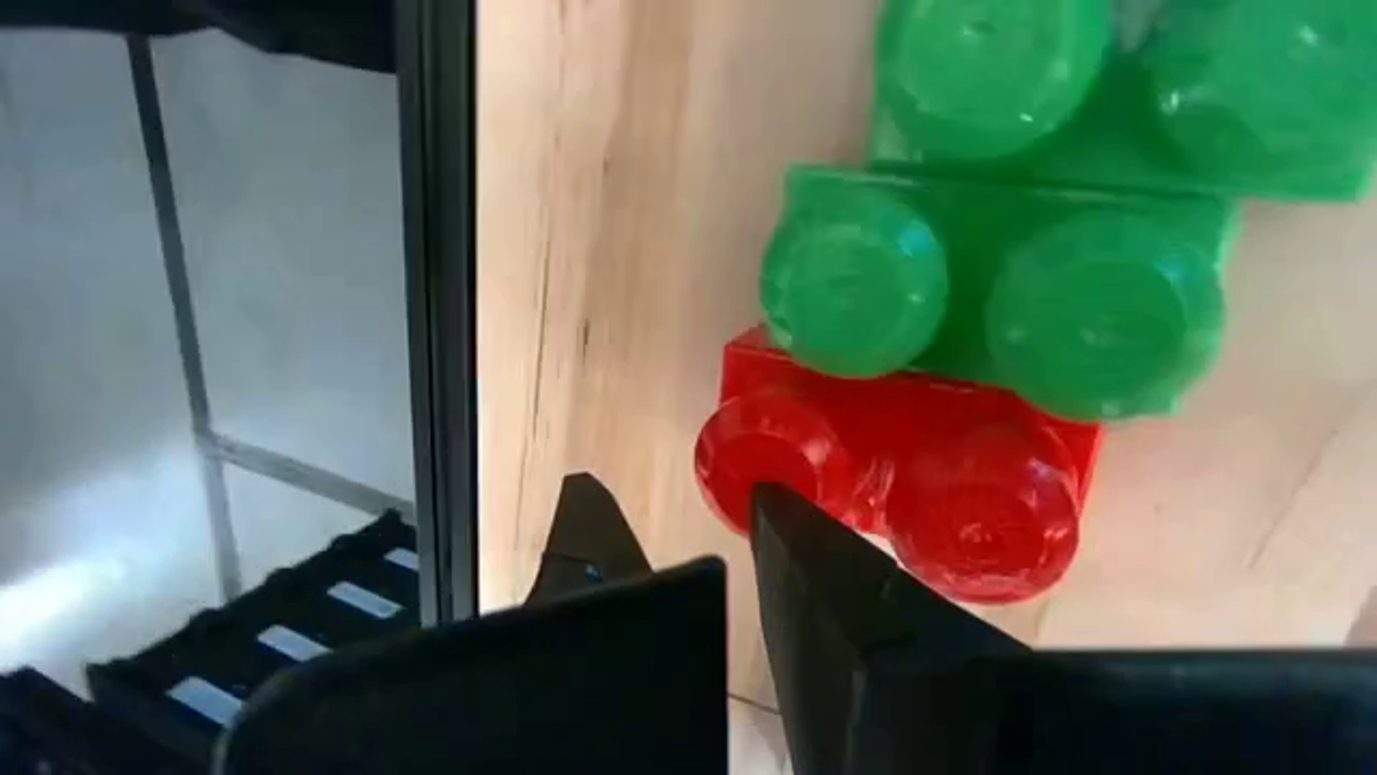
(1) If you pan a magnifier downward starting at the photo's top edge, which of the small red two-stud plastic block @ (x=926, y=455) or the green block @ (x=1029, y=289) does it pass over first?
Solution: The green block.
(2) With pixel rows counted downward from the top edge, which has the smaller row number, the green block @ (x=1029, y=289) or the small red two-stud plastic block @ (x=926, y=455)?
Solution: The green block.
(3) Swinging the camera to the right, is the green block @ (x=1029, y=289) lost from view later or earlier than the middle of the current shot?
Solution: Later.
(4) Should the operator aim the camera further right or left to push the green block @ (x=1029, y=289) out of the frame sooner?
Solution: Left.
